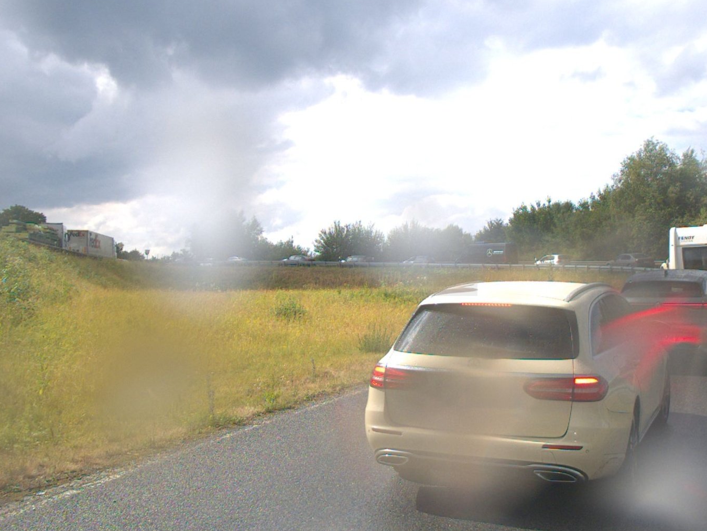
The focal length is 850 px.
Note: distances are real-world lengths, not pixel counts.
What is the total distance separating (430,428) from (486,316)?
80 cm

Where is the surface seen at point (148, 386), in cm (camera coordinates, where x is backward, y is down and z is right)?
(-1266, 173, -306)

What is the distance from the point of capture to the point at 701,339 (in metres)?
12.4

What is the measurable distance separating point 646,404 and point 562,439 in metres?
1.45

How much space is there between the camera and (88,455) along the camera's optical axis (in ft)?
24.7

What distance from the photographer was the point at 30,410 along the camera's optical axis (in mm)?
9485

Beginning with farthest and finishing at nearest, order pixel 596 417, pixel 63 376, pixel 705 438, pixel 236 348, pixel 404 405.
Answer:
pixel 236 348
pixel 63 376
pixel 705 438
pixel 404 405
pixel 596 417

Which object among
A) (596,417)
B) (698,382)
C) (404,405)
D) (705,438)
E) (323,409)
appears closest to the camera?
(596,417)

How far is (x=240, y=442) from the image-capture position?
7.93 m

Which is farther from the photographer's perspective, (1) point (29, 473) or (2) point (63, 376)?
(2) point (63, 376)

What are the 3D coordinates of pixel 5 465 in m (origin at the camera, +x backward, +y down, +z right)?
(-7.03, 1.57, -2.87)

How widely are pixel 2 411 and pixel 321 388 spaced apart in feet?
13.3

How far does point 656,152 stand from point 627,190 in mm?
4441

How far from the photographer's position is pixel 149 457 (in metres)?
7.31

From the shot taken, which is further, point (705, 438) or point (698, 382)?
point (698, 382)

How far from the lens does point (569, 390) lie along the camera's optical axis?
524 cm

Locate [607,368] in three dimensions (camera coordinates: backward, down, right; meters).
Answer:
(-5.43, 0.64, 1.65)

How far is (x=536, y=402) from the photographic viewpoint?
527 centimetres

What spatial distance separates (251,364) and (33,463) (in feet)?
26.3

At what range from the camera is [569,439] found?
5.16 m

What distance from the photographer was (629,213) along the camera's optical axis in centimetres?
7757

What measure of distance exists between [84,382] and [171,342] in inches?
221

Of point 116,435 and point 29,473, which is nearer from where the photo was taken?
point 29,473
